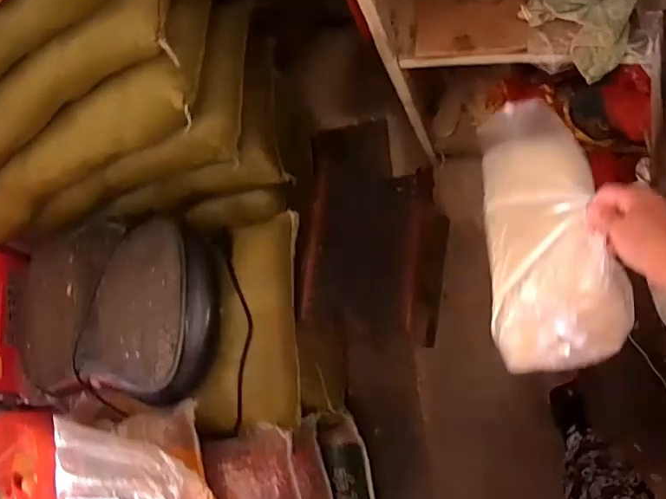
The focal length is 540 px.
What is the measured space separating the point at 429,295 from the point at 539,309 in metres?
0.789

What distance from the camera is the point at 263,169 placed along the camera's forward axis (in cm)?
111.9

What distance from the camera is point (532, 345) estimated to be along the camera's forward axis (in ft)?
1.632

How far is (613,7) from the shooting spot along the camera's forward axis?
816mm

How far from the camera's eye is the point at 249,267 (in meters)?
1.052

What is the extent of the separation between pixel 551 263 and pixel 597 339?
98mm

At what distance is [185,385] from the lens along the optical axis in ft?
2.901

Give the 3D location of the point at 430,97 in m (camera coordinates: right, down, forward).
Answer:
(0.248, -0.406, 1.378)

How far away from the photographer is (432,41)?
3.145 ft

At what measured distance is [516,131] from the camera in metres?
0.615

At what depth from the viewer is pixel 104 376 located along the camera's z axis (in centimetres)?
93.1

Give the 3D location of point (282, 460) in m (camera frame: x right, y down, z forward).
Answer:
(-0.111, 0.374, 0.922)

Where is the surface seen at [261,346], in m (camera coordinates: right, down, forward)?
(-0.145, 0.184, 1.030)

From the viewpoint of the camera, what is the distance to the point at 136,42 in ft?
2.389
